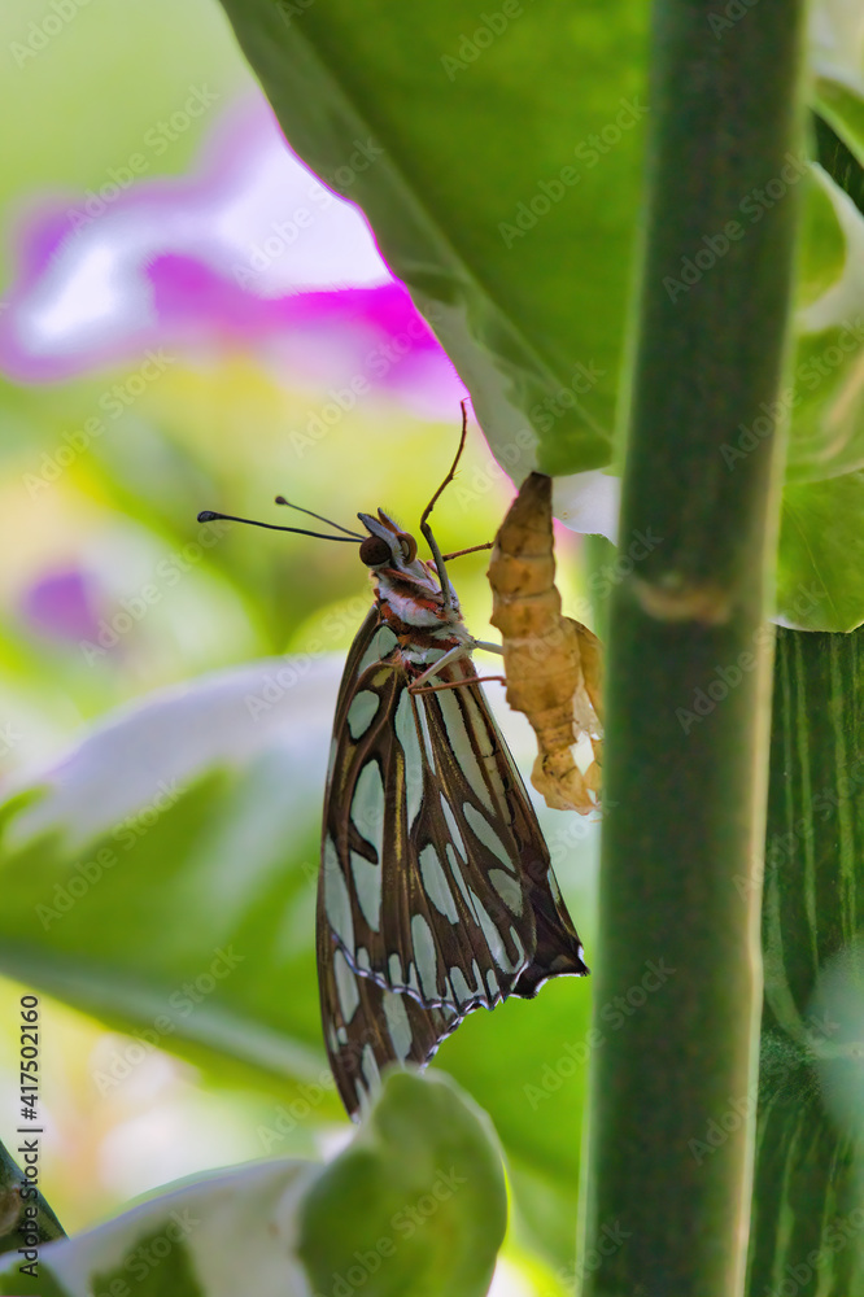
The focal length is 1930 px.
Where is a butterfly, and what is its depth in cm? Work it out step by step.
Location: (422, 832)
Edge pixels: (427, 1060), (463, 406)
Size in the image = √((463 − 427)² + (1060 − 406)²) = 655 px
Actual size ≈ 6.4 cm
Depth = focal length × actual size / size in the image = 1930 × 6.4 / 655 = 18.9 cm
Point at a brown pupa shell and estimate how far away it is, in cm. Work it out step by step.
Location: (546, 653)
Edge pixels: (526, 479), (580, 813)
Size in the image = √((580 − 526)² + (813 − 479)²) = 338 px
Actual size ≈ 2.4 cm
Depth = focal length × actual size / size in the image = 1930 × 2.4 / 338 = 13.7 cm
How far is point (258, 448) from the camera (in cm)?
26.9
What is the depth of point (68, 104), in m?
0.262
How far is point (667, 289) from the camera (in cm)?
11.1
